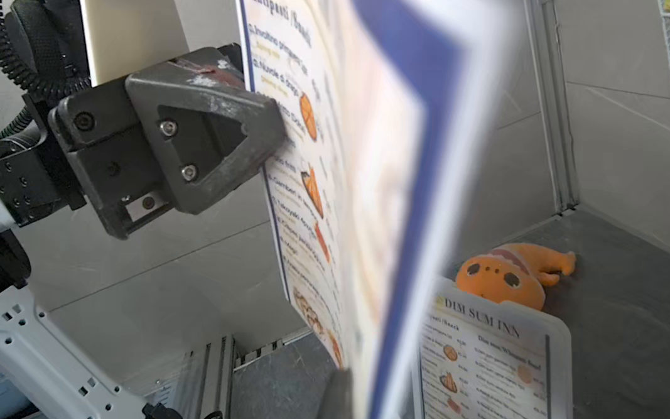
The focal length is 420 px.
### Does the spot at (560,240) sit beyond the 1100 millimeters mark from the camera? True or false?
False.

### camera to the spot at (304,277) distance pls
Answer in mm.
Looks like 196 millimeters.

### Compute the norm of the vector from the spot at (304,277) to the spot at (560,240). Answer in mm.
~690 millimeters

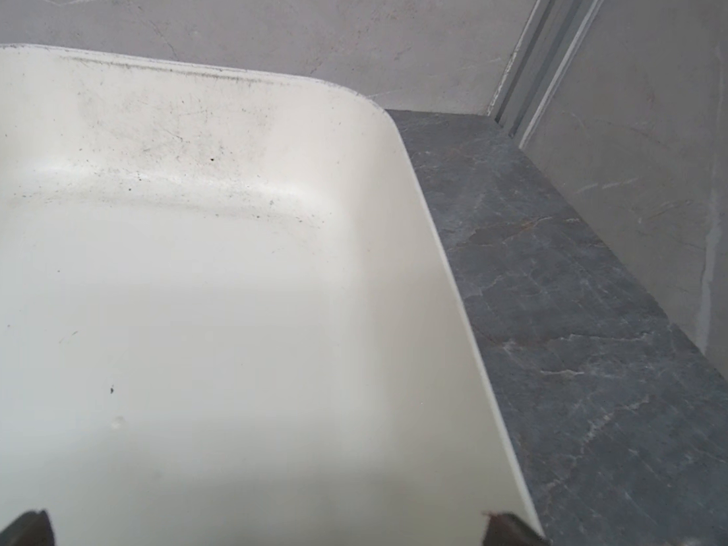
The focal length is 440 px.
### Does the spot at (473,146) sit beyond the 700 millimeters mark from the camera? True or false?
False.

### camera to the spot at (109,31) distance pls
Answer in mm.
Looks like 350 millimeters.

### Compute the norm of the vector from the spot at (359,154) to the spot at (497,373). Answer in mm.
~145 millimeters

